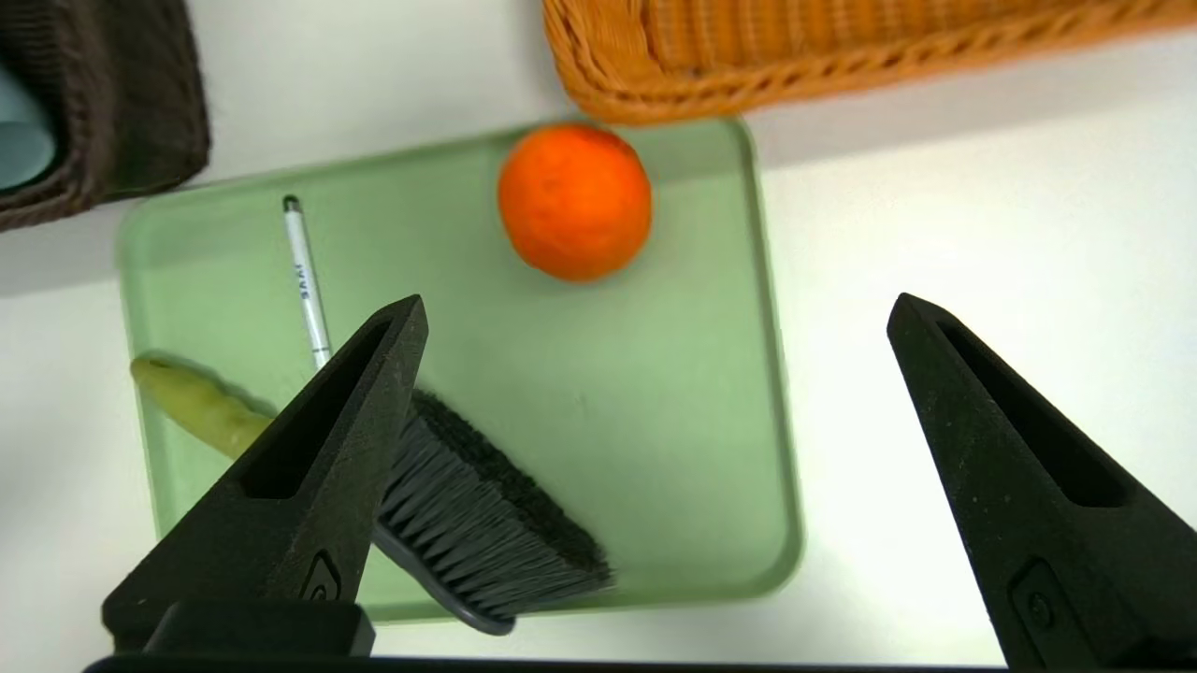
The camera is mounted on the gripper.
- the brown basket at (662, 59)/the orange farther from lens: the brown basket
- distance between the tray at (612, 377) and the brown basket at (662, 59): 174 mm
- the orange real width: 71 mm
